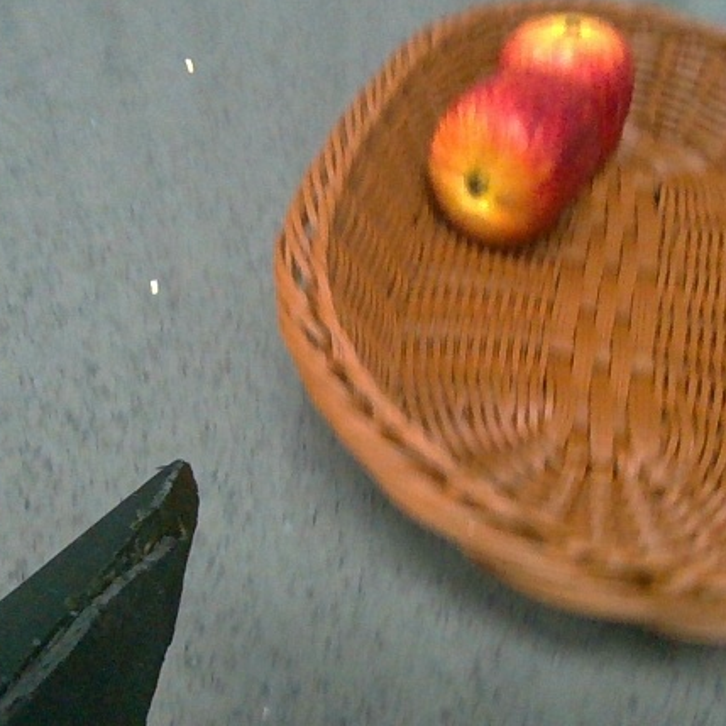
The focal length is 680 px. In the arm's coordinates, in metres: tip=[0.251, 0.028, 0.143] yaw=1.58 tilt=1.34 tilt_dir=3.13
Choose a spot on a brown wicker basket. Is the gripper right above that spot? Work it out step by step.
Brown wicker basket: pixel (574, 403)
Going straight down, the gripper lands at: (385, 720)
Offset right in the image ≈ 0.065 m
Offset up in the image ≈ 0.103 m
Image right, in the arm's axes = (cos(yaw), sin(yaw)) = (cos(1.58), sin(1.58)) = (-0.009, 1.000)
Image up, in the arm's axes = (-sin(yaw), cos(yaw)) = (-1.000, -0.009)
Move = offset right × image right + offset up × image up = 0.065 × (-0.009, 1.000) + 0.103 × (-1.000, -0.009) = (-0.104, 0.064) m
New position = tip + move = (0.251, 0.028) + (-0.104, 0.064) = (0.147, 0.092) m
Length of the move = √((-0.104)² + 0.064²) = 0.122 m
Lined up (within 0.02 m)? 0.122 ≥ 0.02, so no
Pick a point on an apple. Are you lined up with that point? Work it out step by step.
Apple: pixel (515, 146)
Going straight down, the gripper lands at: (385, 720)
Offset right in the image ≈ 0.038 m
Offset up in the image ≈ 0.181 m
Image right, in the arm's axes = (cos(yaw), sin(yaw)) = (cos(1.58), sin(1.58)) = (-0.009, 1.000)
Image up, in the arm's axes = (-sin(yaw), cos(yaw)) = (-1.000, -0.009)
Move = offset right × image right + offset up × image up = 0.038 × (-0.009, 1.000) + 0.181 × (-1.000, -0.009) = (-0.181, 0.036) m
New position = tip + move = (0.251, 0.028) + (-0.181, 0.036) = (0.070, 0.064) m
Length of the move = √((-0.181)² + 0.036²) = 0.185 m
Lined up (within 0.02 m)? 0.185 ≥ 0.02, so no
